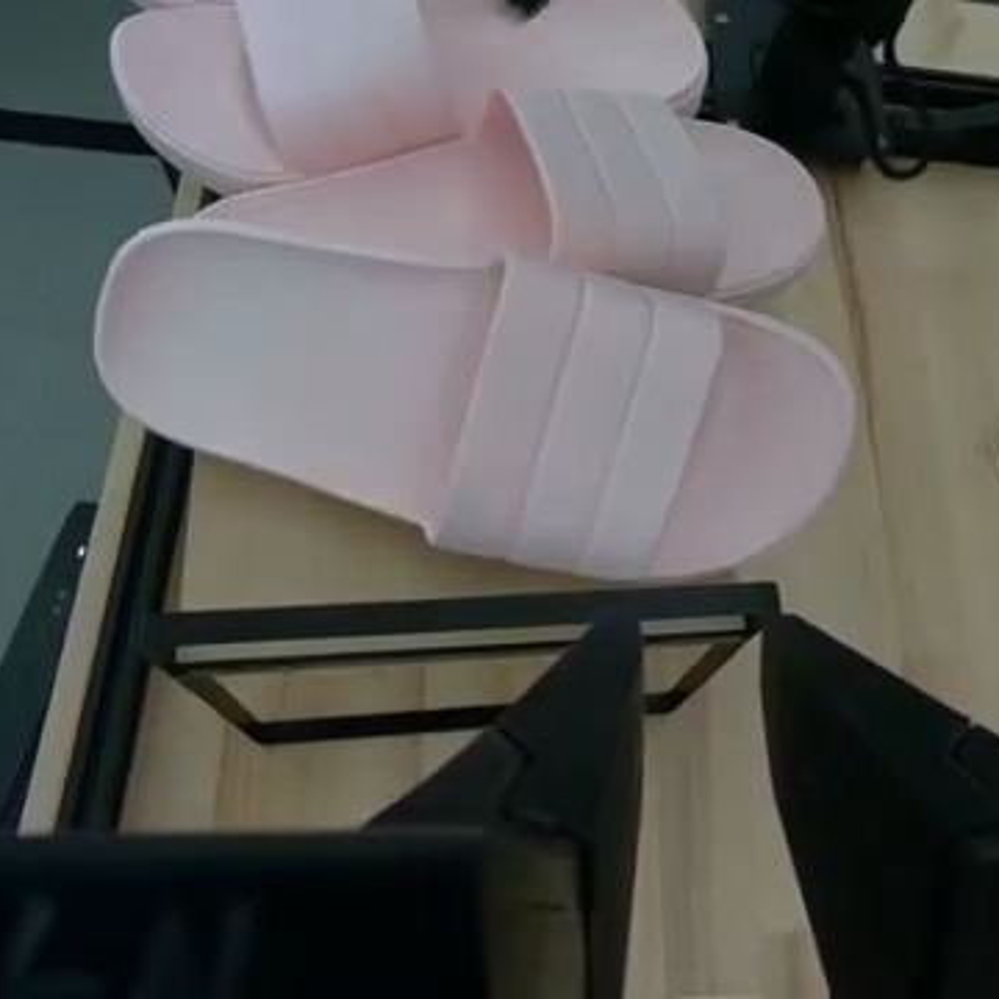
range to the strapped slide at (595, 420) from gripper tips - 190 mm.
